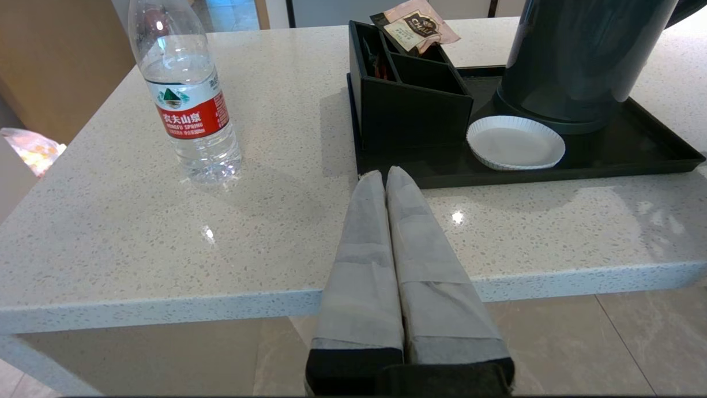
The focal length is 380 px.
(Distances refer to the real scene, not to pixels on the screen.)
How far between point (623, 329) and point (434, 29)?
1.273m

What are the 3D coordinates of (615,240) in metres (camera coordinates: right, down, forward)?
(0.234, 0.037, 0.336)

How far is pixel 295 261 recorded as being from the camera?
32.8 cm

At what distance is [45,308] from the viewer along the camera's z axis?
1.018 ft

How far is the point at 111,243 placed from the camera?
355 mm

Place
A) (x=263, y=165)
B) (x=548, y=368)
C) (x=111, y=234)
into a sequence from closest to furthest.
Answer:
(x=111, y=234) < (x=263, y=165) < (x=548, y=368)

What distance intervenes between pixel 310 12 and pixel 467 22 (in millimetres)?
1248

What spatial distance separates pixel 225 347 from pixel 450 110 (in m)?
0.762

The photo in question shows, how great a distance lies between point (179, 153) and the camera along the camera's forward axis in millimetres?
377

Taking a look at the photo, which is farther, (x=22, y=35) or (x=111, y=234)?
(x=22, y=35)

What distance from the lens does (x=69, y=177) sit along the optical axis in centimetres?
42.7

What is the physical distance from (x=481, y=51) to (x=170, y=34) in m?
0.513

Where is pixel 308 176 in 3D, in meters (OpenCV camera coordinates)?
(-0.048, -0.025, 0.410)

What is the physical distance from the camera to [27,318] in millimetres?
318

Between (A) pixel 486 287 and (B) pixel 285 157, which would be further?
(B) pixel 285 157

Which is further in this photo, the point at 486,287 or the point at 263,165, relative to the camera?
the point at 263,165

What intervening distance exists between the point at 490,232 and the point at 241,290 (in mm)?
225

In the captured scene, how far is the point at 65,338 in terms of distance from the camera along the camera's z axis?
38.4 centimetres

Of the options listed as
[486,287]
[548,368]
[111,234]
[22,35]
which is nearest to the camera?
[486,287]

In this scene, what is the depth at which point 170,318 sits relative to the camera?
1.056 feet

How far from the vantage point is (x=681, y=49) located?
622 millimetres

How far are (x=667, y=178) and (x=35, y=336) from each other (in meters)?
0.650

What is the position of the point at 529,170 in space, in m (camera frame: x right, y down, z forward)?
(0.180, -0.029, 0.387)
